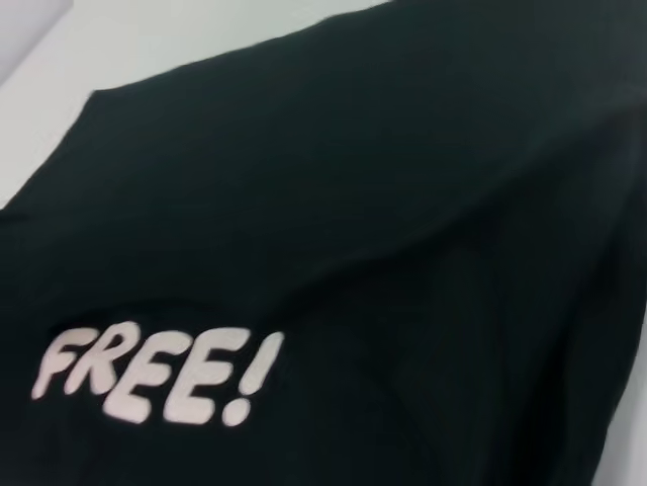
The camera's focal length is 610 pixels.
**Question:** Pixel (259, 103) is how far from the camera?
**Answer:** It's 483 mm away.

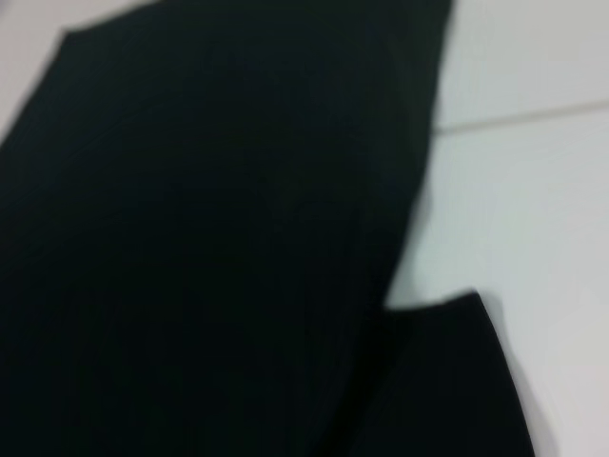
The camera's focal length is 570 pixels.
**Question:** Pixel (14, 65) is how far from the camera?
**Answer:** It's 749 mm away.

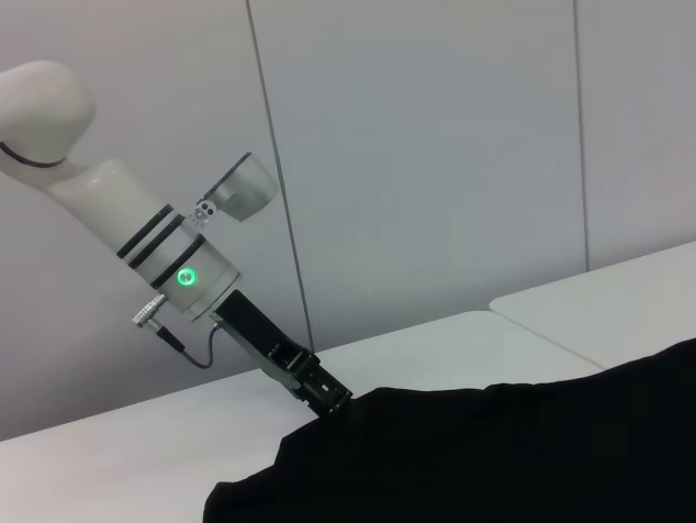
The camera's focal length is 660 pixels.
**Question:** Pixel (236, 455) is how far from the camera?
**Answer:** It's 578 mm away.

